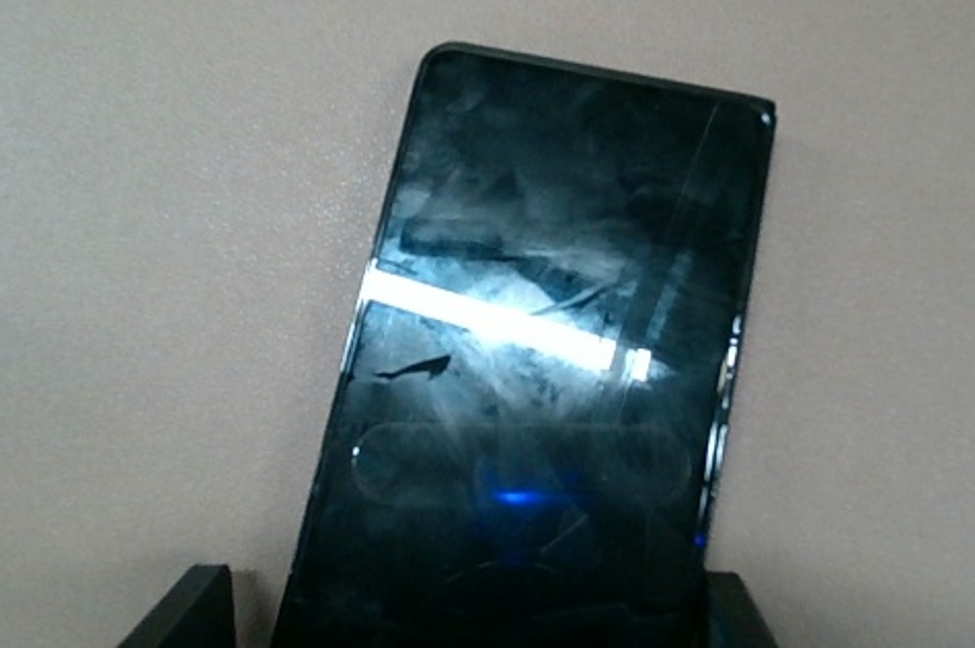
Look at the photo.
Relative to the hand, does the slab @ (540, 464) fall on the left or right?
right
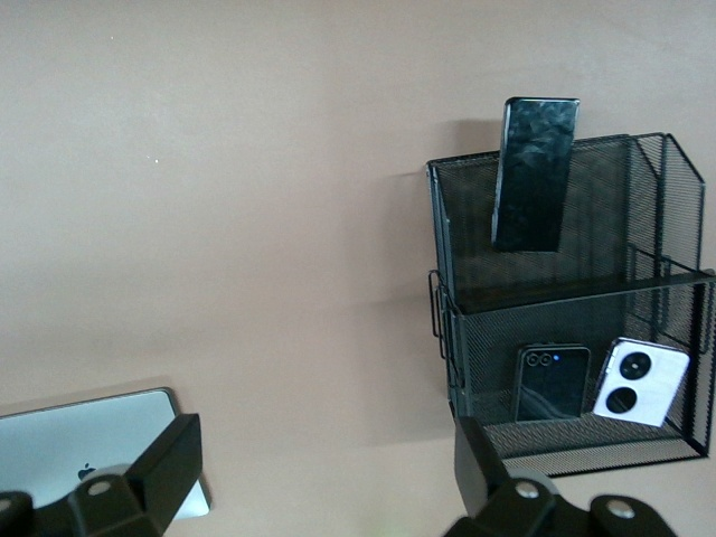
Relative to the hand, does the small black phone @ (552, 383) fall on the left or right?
right
